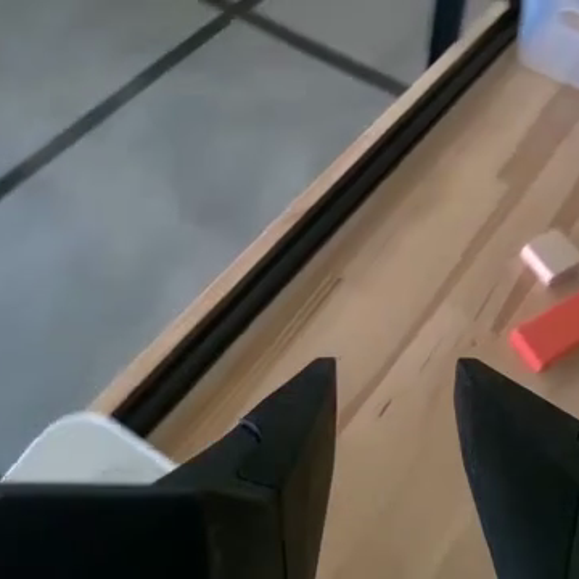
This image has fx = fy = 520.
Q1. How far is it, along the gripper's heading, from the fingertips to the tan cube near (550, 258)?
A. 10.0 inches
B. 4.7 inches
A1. A

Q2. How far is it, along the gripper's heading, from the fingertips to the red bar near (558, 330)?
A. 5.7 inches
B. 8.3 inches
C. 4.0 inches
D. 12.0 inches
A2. B

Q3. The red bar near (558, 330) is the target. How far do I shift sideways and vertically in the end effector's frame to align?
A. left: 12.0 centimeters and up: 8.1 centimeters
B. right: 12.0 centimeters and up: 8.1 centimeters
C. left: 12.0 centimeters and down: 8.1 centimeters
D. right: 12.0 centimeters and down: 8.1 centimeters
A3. D

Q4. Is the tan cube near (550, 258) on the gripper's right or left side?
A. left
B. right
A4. B

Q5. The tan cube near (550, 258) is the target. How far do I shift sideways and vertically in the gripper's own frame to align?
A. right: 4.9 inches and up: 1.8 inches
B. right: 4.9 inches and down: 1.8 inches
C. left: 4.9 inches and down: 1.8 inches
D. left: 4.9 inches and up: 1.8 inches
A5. B

